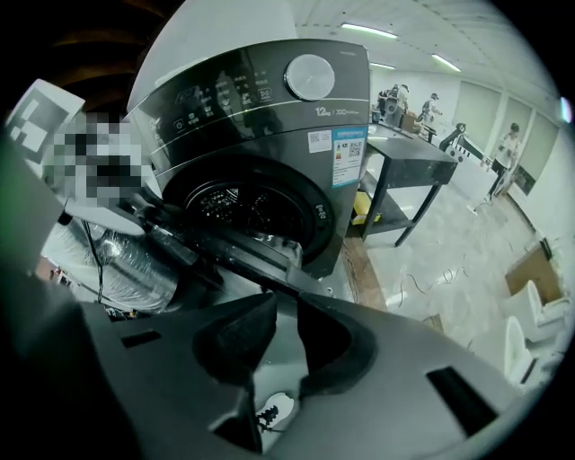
> For this photo, is the black metal table at (404, 171) or the dark grey washing machine at (270, 116) closer to the camera? Format: JSON
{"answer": "dark grey washing machine"}
> does the camera sit more than 60 centimeters from the door at (310, 211)
Format: JSON
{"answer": false}
> Is the point at (184, 117) more remote from the camera than the point at (227, 198)? Format: JSON
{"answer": false}
> Taking the point at (199, 200) as the reference, how far behind it is the point at (336, 239) in depth, in cm? Roughly is fine. Format: JSON
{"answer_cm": 15}
> Which object has the greater depth, the point at (310, 114) or the point at (354, 198)? Format: JSON
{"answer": "point at (354, 198)"}
